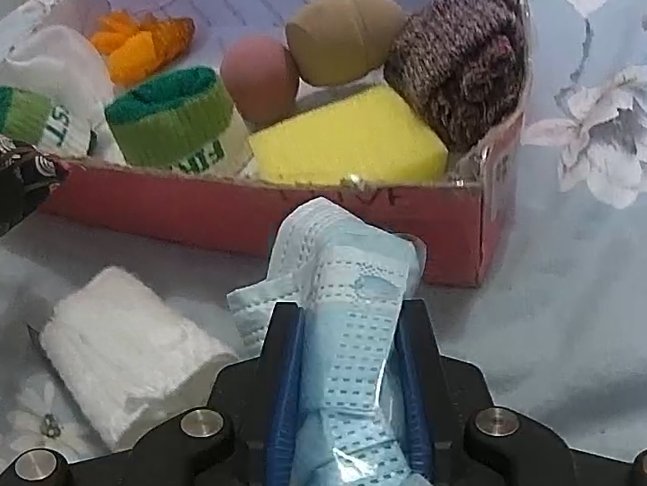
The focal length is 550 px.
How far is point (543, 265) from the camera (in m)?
0.183
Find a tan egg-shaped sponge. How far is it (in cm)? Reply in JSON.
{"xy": [340, 37], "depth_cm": 23.1}
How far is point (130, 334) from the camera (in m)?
0.163
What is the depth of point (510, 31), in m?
0.195
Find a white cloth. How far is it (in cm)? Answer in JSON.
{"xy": [131, 360], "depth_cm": 15.4}
